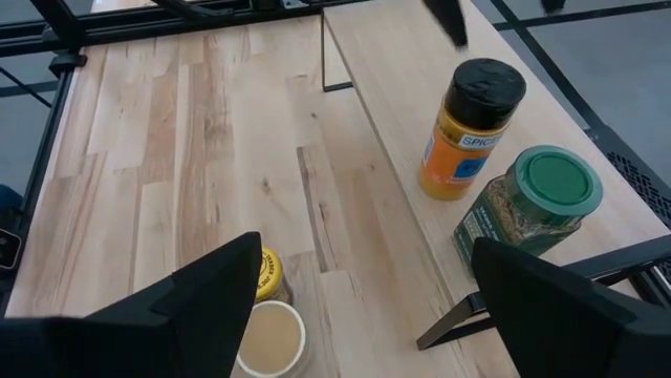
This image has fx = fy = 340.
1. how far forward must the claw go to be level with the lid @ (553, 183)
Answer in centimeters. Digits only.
7.2
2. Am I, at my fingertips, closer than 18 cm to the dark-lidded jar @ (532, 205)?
yes
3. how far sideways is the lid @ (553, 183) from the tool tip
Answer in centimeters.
right: 10.3
